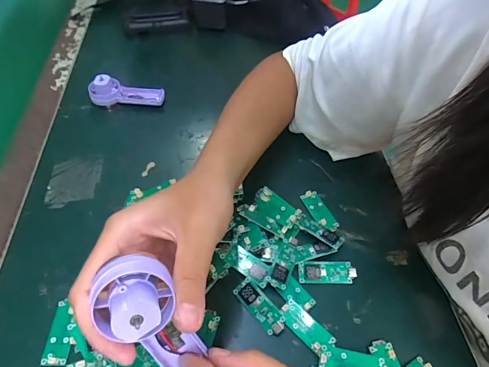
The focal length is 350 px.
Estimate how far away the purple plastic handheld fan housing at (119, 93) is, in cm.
45.3
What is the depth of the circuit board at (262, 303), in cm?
29.5
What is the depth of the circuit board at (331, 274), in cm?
31.8
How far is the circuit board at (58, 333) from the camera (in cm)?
28.0
